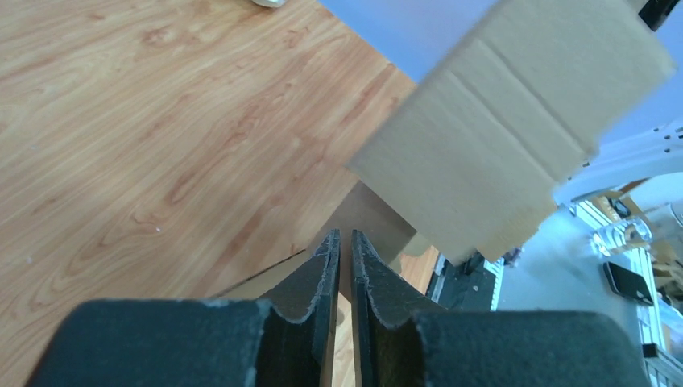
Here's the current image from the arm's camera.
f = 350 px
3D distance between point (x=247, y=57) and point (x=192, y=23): 10 cm
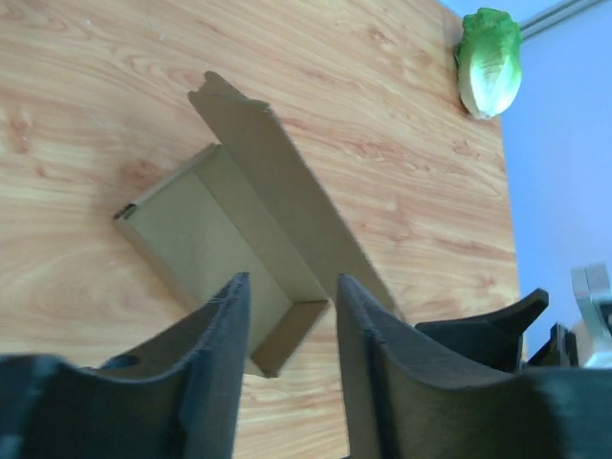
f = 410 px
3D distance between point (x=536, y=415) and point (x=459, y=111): 77 cm
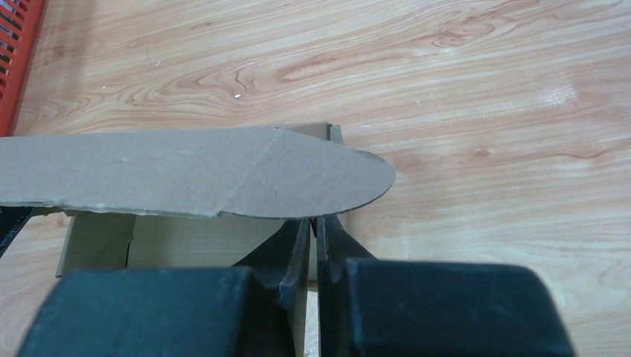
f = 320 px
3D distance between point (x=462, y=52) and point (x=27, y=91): 44 cm
